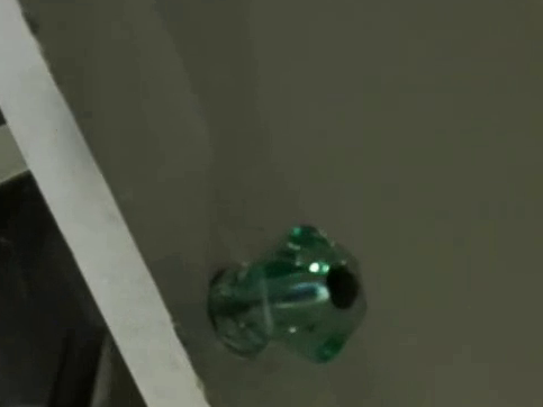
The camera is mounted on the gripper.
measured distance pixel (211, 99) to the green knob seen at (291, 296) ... 58 mm
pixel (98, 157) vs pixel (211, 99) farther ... pixel (211, 99)
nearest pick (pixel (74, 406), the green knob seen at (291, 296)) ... pixel (74, 406)
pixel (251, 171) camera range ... 209 mm
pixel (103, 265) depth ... 177 mm
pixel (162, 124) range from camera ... 187 mm
